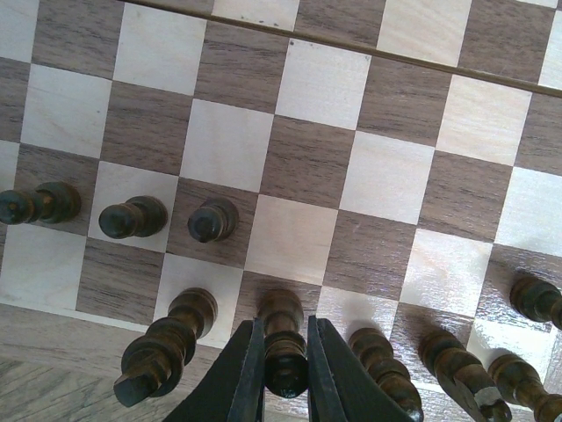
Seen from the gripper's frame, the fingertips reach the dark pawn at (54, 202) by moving 8.1 centimetres left, 2.5 centimetres up and 3.8 centimetres forward.
